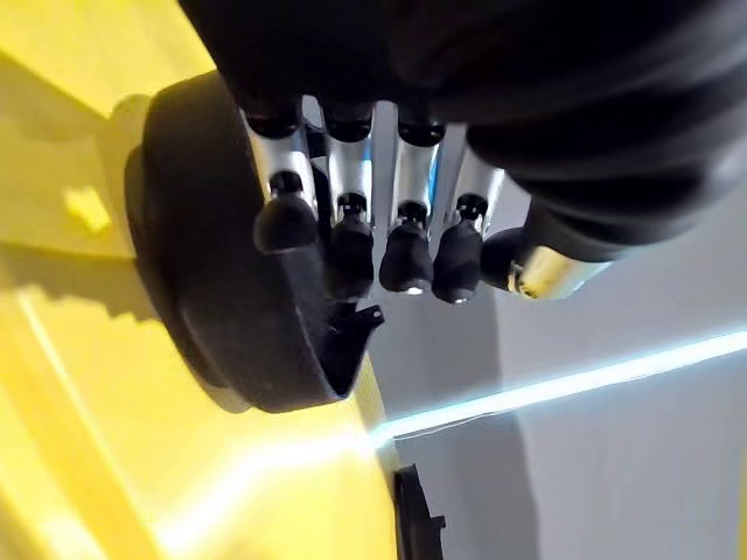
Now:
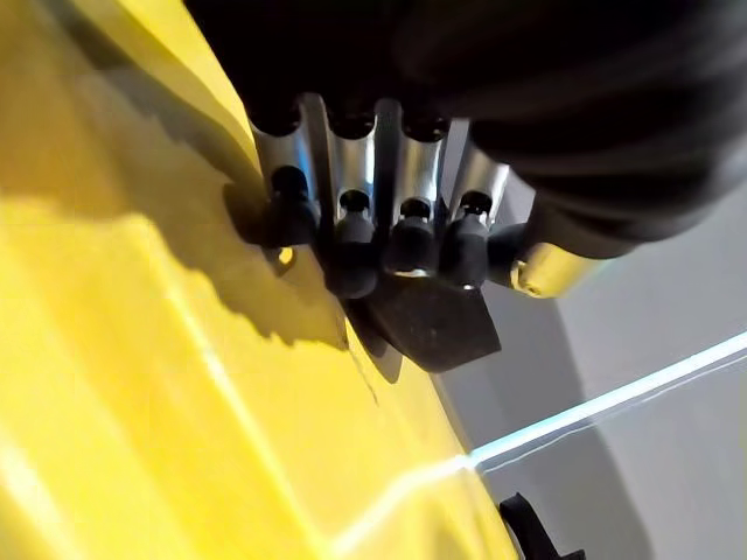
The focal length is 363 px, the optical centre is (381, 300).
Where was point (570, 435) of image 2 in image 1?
[491, 416]
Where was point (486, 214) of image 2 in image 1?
on the gripper
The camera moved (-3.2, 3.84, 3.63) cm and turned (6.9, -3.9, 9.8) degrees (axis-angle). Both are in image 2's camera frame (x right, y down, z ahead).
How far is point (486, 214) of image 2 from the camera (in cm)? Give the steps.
In image 1: it moves with the camera, so can't triangulate
Depth by eye ≈ 11.2 cm
